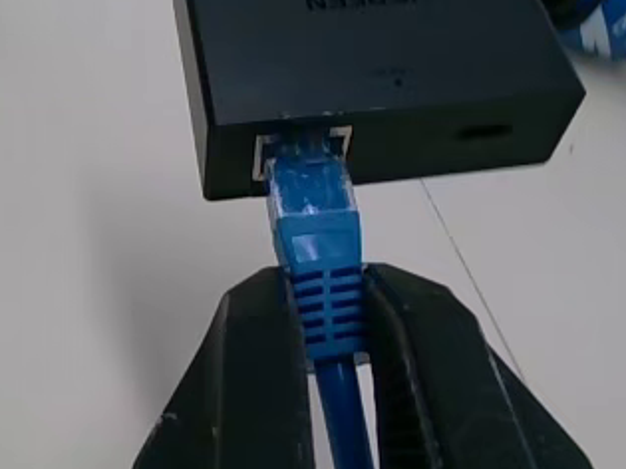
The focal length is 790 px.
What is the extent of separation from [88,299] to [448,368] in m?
0.143

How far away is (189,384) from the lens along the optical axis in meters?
0.072

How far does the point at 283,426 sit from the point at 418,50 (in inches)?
2.43

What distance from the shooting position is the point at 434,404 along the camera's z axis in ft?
0.230

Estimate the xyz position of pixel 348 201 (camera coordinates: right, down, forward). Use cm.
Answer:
(0.4, -0.4, 10.2)

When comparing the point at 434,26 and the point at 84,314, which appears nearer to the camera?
the point at 434,26

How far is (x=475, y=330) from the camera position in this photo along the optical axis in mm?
78

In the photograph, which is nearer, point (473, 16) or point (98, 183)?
point (473, 16)

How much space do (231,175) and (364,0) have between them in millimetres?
32

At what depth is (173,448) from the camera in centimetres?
6.6

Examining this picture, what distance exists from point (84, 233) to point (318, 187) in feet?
0.394

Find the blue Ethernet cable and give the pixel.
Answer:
(318, 231)

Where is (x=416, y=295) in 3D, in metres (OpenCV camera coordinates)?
(0.011, 0.006, 0.084)

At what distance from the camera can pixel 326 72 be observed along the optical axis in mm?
106

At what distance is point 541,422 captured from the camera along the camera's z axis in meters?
0.069

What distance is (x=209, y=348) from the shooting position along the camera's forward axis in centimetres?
7.5

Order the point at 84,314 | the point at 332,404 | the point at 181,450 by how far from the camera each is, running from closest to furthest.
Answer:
the point at 181,450
the point at 332,404
the point at 84,314

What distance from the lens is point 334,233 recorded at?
9.9cm
